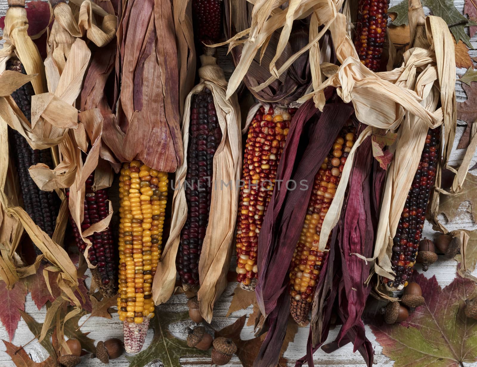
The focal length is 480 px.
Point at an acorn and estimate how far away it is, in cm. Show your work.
Location: (108, 350)
Endpoints: (91, 357), (123, 344)
Size in pixels = sqrt((123 - 91)**2 + (357 - 344)**2) = 35 px
Real size ~ 3.1 cm
Depth = focal length * real size / size in pixels = 480 * 3.1 / 35 = 42.5 cm
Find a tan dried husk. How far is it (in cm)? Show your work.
Location: (217, 204)
Endpoints: (202, 315), (213, 57)
Size in pixels = sqrt((213 - 202)**2 + (315 - 57)**2) = 258 px
Real size ~ 20.4 cm
Depth = focal length * real size / size in pixels = 480 * 20.4 / 258 = 38.0 cm
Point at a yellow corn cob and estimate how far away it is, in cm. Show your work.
Location: (140, 242)
Endpoints: (133, 352), (143, 164)
Size in pixels = sqrt((143 - 133)**2 + (352 - 164)**2) = 188 px
Real size ~ 14.7 cm
Depth = focal length * real size / size in pixels = 480 * 14.7 / 188 = 37.5 cm
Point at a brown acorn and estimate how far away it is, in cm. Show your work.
Location: (426, 253)
Endpoints: (426, 238), (426, 271)
Size in pixels = 271 - 238 = 33 px
Real size ~ 2.8 cm
Depth = focal length * real size / size in pixels = 480 * 2.8 / 33 = 40.7 cm
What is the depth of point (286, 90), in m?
0.36
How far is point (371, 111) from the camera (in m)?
0.33
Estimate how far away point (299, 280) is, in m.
0.37
